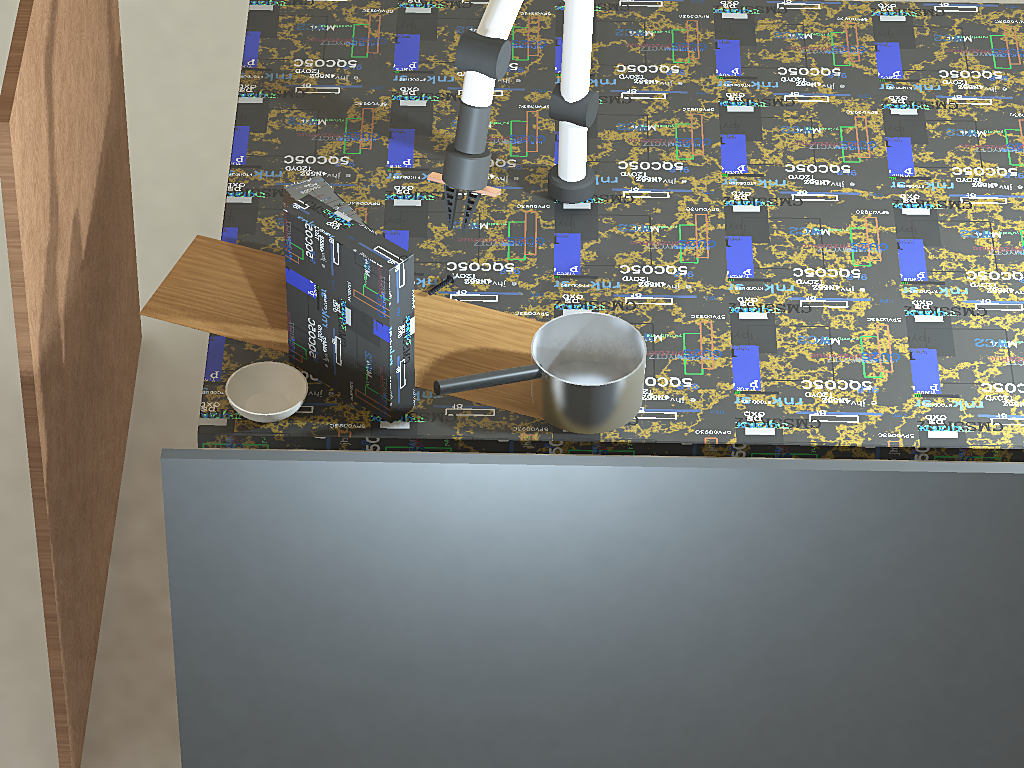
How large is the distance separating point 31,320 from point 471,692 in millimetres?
825

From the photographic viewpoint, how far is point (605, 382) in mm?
5348

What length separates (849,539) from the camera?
192.94 inches

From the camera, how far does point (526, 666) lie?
5.066 metres

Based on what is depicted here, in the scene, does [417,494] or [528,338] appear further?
[528,338]

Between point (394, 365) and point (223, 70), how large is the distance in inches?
87.27

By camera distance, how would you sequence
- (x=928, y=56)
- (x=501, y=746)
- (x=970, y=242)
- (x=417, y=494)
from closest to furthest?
(x=417, y=494) → (x=501, y=746) → (x=970, y=242) → (x=928, y=56)

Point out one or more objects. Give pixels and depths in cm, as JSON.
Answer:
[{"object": "bowl", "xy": [266, 391], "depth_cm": 532.3}, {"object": "pot", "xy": [576, 373], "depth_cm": 536.3}]

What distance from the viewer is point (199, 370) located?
6.579m

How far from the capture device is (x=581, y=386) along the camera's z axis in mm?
5203

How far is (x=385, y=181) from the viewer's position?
5727mm

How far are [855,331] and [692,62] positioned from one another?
0.737 metres

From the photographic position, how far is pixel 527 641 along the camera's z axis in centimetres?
503.4

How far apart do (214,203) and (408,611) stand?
2.118 m

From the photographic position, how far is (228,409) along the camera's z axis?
529.7cm

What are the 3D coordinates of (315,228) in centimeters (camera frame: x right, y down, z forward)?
(-28.3, -22.4, 516.3)

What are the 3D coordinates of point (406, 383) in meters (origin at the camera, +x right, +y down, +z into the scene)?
(-0.155, -0.001, 5.258)

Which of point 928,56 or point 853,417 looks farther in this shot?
point 928,56
